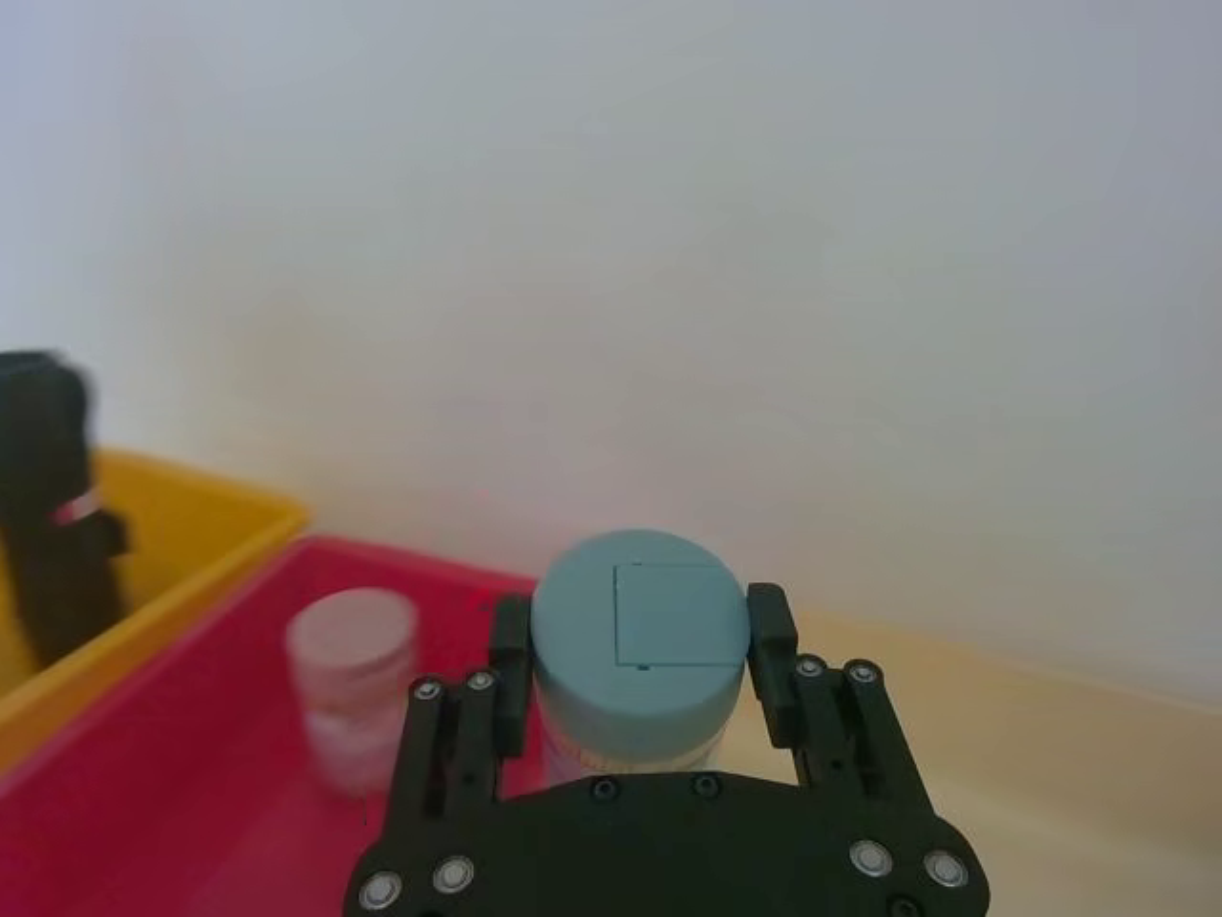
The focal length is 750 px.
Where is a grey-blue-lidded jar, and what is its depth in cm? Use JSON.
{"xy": [638, 616], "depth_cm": 16.1}
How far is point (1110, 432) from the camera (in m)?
0.332
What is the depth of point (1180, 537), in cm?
34.0
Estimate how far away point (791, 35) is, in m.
0.307
